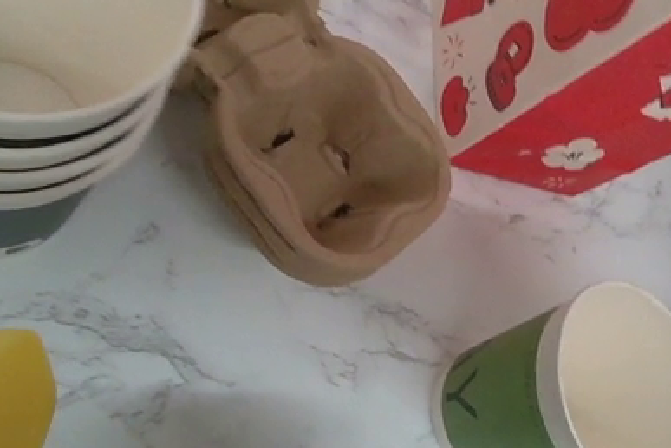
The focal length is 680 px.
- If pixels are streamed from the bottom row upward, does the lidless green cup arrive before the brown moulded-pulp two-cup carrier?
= yes
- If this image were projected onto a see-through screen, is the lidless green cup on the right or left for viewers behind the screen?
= left
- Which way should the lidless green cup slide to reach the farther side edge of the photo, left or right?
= left
